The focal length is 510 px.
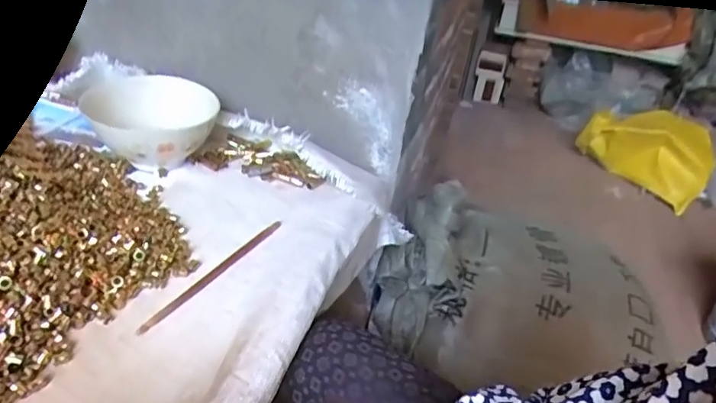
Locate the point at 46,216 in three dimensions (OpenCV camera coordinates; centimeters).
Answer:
(-27.9, 1.3, 45.5)

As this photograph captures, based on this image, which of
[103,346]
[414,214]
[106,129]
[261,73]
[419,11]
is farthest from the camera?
[414,214]

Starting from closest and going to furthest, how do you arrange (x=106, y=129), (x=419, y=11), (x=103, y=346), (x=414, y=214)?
(x=103, y=346), (x=419, y=11), (x=106, y=129), (x=414, y=214)

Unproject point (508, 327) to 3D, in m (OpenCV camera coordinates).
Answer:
(0.229, 0.191, 0.773)

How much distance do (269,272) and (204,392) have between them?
0.434ft

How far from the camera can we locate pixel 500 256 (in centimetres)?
87.3

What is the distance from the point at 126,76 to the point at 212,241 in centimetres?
29.4

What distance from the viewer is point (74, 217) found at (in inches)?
18.59

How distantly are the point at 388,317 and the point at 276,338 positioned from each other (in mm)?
374

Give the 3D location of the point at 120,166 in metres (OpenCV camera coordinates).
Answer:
(-0.283, -0.041, 0.604)

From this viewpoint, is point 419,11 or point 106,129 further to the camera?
point 106,129

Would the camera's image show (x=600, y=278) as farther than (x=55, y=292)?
Yes

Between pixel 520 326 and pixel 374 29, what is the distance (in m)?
0.497

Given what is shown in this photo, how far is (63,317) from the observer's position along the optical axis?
16.30 inches

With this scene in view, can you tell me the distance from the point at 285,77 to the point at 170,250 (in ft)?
0.817

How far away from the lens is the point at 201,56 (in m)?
0.636

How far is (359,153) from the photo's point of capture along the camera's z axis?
0.660 m

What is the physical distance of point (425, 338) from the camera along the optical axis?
76.9 cm

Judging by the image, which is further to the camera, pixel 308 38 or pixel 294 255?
pixel 308 38

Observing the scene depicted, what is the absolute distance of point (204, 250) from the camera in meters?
0.509

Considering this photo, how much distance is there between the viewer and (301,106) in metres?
0.637

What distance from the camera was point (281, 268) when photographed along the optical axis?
48.9 cm

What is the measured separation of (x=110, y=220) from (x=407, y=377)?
0.315 metres
